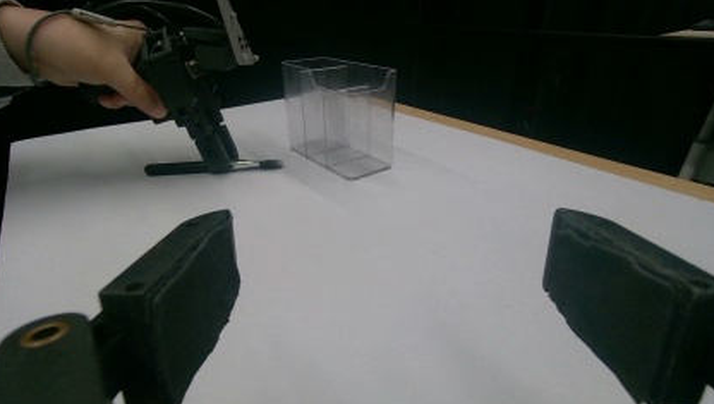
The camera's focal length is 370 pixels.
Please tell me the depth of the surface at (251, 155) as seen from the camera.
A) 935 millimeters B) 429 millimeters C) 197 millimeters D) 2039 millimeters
B) 429 millimeters
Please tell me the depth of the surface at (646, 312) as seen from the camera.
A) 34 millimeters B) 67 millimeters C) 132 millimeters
B) 67 millimeters
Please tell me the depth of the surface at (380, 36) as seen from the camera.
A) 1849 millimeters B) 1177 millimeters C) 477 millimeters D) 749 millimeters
B) 1177 millimeters
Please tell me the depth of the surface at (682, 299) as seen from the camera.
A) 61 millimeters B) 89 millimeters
A) 61 millimeters
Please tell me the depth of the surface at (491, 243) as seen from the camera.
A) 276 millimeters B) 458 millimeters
A) 276 millimeters
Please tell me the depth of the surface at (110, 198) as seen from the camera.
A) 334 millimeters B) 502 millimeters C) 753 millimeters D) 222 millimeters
A) 334 millimeters
